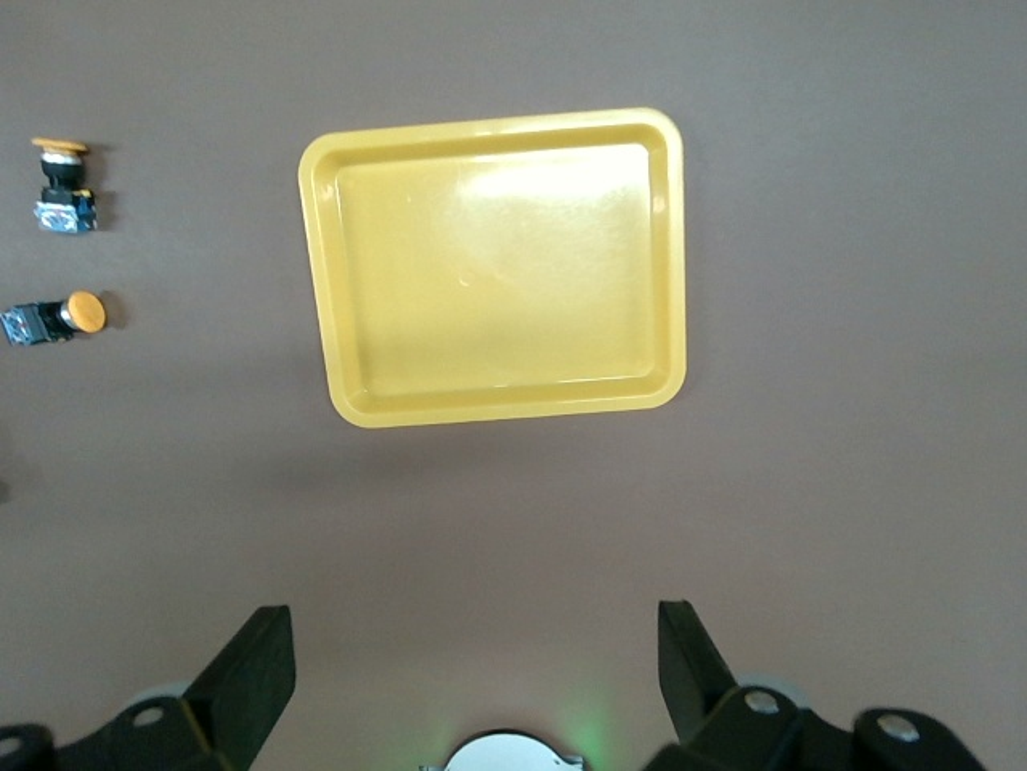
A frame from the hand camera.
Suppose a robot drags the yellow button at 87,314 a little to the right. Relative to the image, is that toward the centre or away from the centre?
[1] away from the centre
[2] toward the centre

2

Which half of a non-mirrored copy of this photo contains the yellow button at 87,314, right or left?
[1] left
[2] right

1

